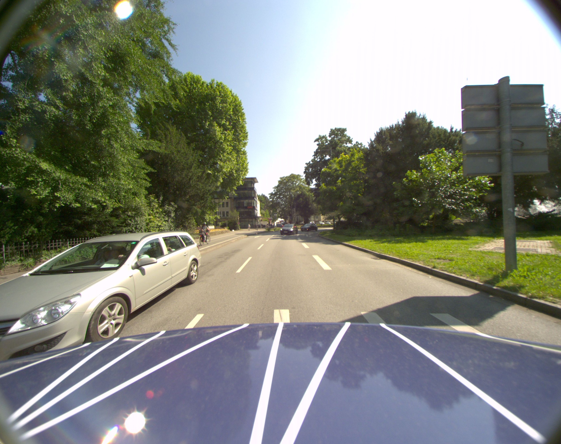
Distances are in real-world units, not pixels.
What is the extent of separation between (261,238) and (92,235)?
49.0 ft

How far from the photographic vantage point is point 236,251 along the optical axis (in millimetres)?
12511

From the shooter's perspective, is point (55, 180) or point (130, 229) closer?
point (55, 180)

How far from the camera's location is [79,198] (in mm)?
7169

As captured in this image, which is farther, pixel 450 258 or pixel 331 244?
pixel 331 244

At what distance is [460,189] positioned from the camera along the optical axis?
13531mm

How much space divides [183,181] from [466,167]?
18.2 meters

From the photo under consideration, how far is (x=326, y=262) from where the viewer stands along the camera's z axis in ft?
26.9

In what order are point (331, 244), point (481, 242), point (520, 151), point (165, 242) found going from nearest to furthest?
1. point (165, 242)
2. point (520, 151)
3. point (481, 242)
4. point (331, 244)

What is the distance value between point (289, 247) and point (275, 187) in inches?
2567

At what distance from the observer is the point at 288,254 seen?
410 inches

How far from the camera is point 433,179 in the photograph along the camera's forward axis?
48.3ft

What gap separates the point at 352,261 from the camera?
27.3 ft

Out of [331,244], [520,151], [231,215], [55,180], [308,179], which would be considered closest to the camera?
[520,151]

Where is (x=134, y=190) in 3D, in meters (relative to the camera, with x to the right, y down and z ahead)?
(-8.41, -1.94, 11.30)

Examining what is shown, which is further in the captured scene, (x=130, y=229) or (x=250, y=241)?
(x=250, y=241)

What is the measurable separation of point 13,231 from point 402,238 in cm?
1925

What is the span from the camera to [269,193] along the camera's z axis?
7892 cm

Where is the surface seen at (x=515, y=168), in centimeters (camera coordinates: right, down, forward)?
(599, -143, 504)

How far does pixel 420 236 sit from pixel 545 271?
10449 mm

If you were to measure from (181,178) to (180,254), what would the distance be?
1518 centimetres

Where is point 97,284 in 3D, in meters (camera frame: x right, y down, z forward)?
(-2.71, 0.89, 2.90)

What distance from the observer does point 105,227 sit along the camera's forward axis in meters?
11.3
